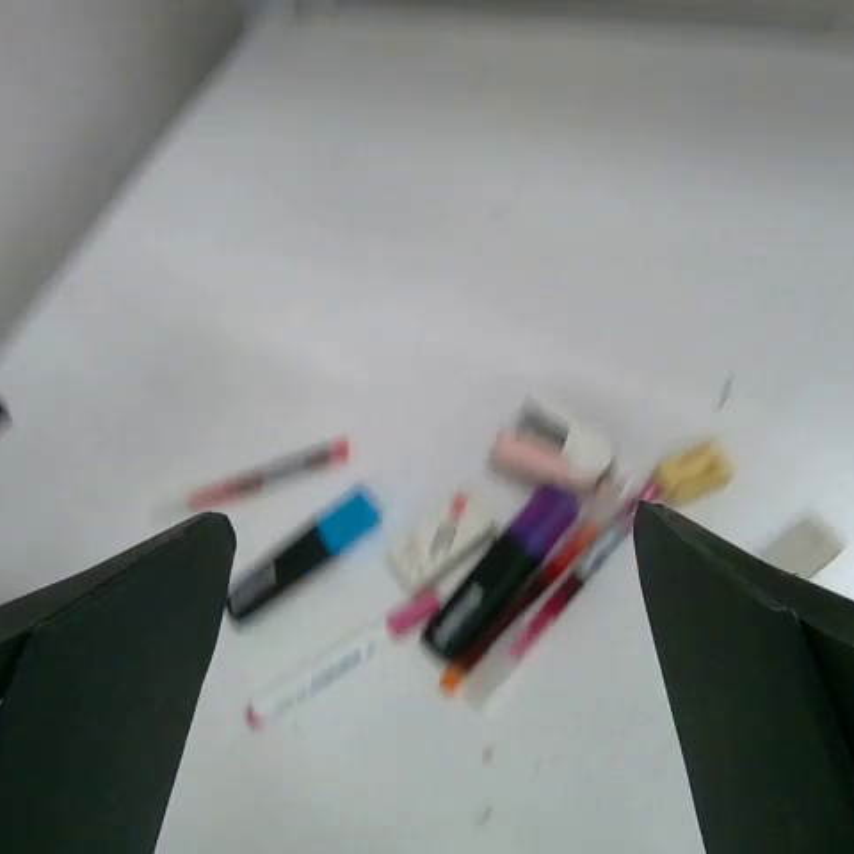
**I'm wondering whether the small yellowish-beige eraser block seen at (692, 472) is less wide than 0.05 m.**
Yes.

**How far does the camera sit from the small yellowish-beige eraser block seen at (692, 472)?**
Its depth is about 352 mm.

